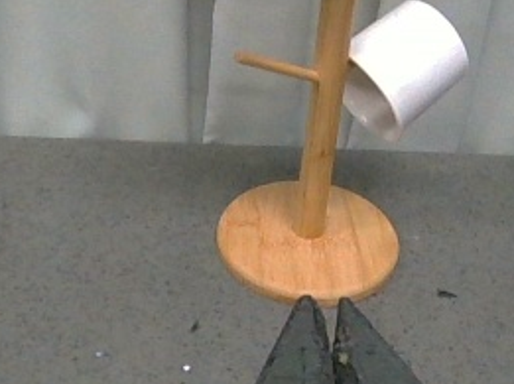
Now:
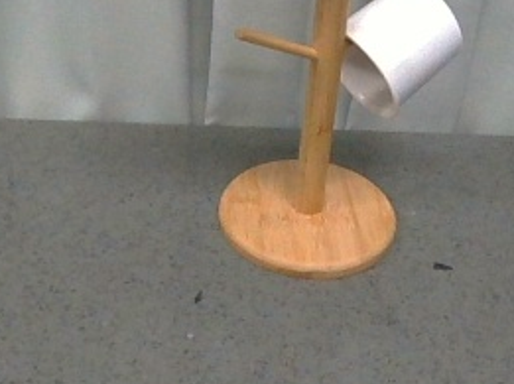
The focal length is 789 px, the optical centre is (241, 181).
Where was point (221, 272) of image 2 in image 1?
[219, 299]
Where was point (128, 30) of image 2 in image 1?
[126, 47]
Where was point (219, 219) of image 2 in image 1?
[217, 243]
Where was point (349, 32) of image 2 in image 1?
[352, 54]
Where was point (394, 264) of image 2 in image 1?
[397, 291]
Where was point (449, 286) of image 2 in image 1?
[454, 315]
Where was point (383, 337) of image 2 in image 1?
hidden
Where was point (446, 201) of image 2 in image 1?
[449, 225]
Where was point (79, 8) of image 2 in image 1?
[76, 24]
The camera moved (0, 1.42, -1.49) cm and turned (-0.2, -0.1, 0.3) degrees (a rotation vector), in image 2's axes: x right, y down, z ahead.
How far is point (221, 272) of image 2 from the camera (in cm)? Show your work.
Same point in image 1: (219, 299)
Lens distortion: small
Corrected for the turn = (219, 299) rotated by (0.2, 0.1, -0.3) degrees = (221, 296)
Disparity in y = 296 - 272 = 24 px
Pixels from centre = 296 - 181 = 115 px
Depth = (focal length × move down - pixels from centre × move ahead) / disparity = (789 × 1.42 - 115 × (-1.49)) / 24 = (1120.38 - (-171.35)) / 24 = 1291.73 / 24 = 53.8 cm
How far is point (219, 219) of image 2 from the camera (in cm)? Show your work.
Same point in image 1: (217, 243)
Lens distortion: small
Corrected for the turn = (217, 243) rotated by (0.2, 0.1, -0.3) degrees = (219, 240)
Disparity in y = 240 - 219 = 21 px
Pixels from centre = 240 - 181 = 59 px
Depth = (focal length × move down - pixels from centre × move ahead) / disparity = (789 × 1.42 - 59 × (-1.49)) / 21 = (1120.38 - (-87.91)) / 21 = 1208.29 / 21 = 57.5 cm
